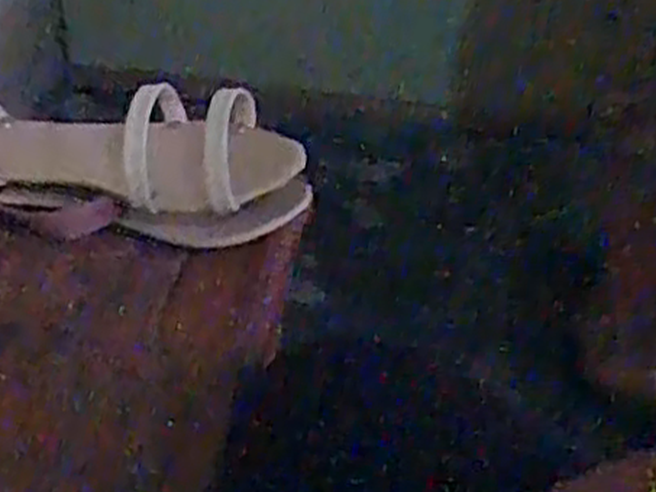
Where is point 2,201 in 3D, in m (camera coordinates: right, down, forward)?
(-0.184, -0.025, 0.547)

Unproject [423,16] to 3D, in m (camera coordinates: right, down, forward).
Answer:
(0.042, -0.102, 0.436)

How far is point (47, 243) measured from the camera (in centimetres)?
55.0

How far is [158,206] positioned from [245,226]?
0.050 m

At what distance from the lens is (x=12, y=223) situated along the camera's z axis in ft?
1.801

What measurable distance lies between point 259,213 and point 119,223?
3.13 inches

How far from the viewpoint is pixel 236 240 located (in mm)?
547

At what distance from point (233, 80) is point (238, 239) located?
89 mm

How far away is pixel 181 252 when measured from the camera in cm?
54.9

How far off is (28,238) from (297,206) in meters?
0.154

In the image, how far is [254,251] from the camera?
0.548 m

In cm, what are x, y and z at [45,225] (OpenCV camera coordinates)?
(-16.0, -1.2, 54.9)

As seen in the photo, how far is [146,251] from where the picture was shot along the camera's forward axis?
0.549 meters

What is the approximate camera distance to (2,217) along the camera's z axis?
54.8cm

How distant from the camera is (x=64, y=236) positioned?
55.0cm

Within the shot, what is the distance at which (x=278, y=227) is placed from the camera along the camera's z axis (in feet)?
1.795

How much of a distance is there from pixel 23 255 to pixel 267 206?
14.1 centimetres

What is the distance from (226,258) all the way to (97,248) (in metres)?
0.073
